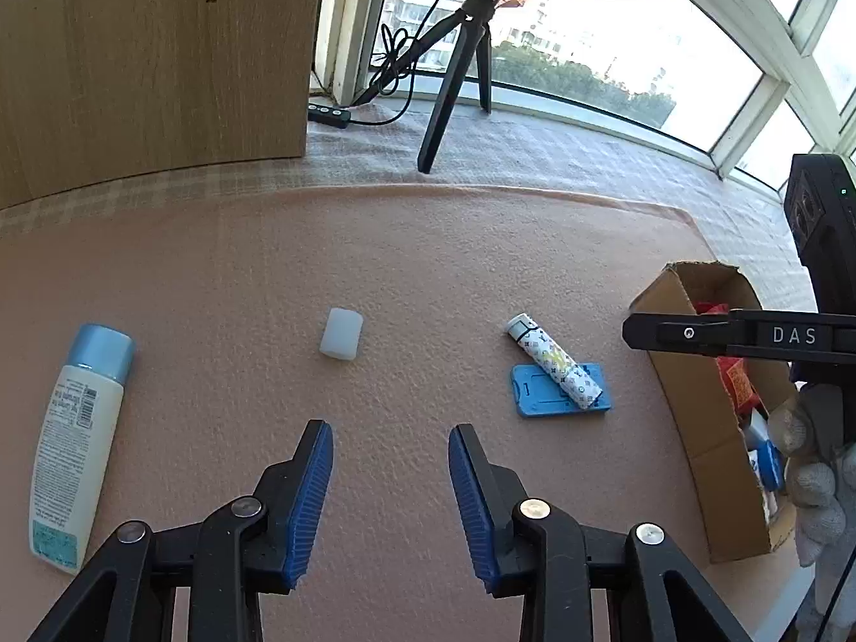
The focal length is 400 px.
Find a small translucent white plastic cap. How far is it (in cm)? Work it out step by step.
Pixel: (342, 334)
Opposite edges: (336, 358), (347, 309)
Apparent size = √((347 - 336)² + (358 - 309)²) = 50 px
Actual size ≈ 3.1 cm
Depth = focal length × actual size / apparent size = 400 × 3.1 / 50 = 24.8 cm
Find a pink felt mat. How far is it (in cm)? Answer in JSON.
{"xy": [389, 262], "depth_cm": 28.6}
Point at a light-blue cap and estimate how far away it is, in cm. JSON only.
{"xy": [101, 352], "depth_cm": 18.1}
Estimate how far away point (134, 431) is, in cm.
18.9
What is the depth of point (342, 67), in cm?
36.1
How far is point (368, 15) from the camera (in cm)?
31.1
